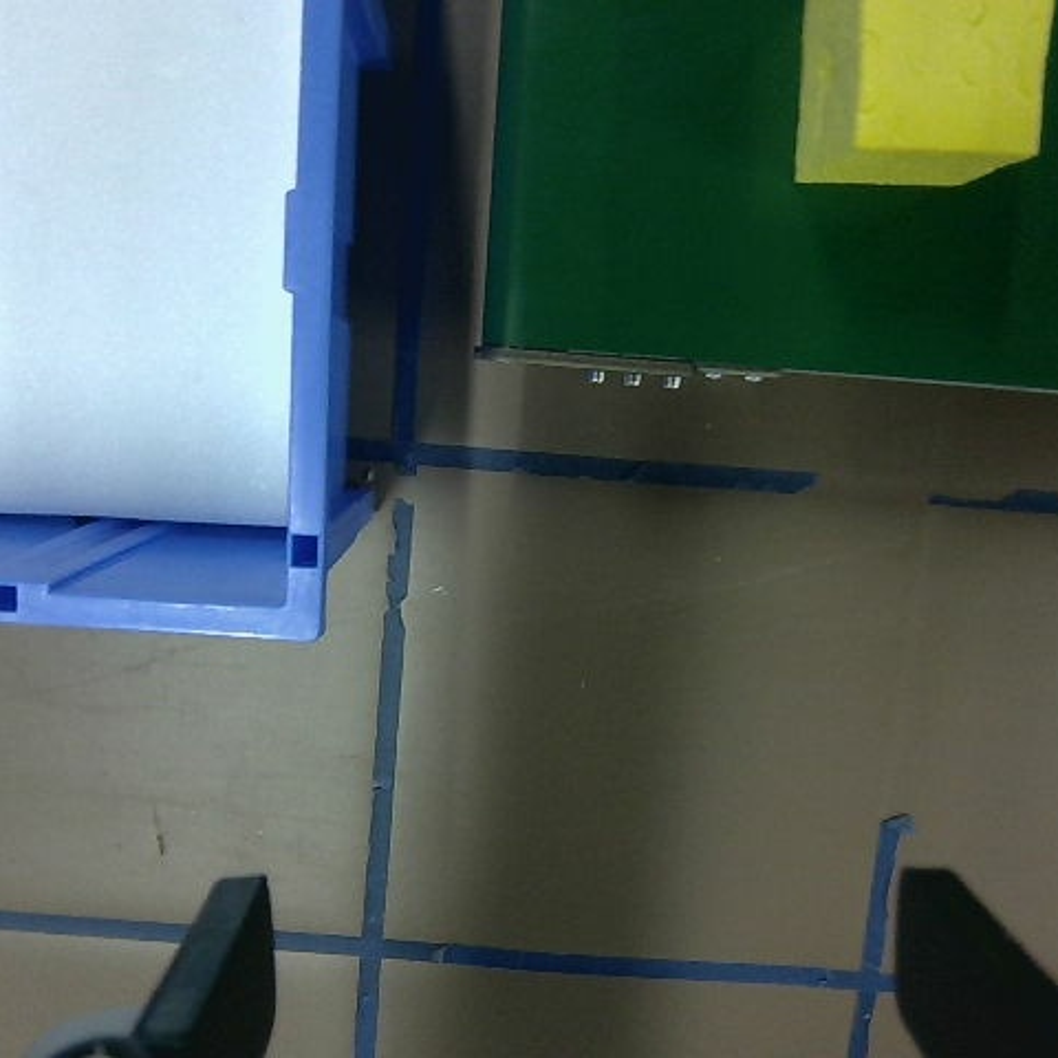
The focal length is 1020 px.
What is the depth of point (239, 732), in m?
0.474
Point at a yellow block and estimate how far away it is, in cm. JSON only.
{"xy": [920, 89], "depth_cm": 30.3}
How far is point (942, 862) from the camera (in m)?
0.480
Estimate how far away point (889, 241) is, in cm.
37.1
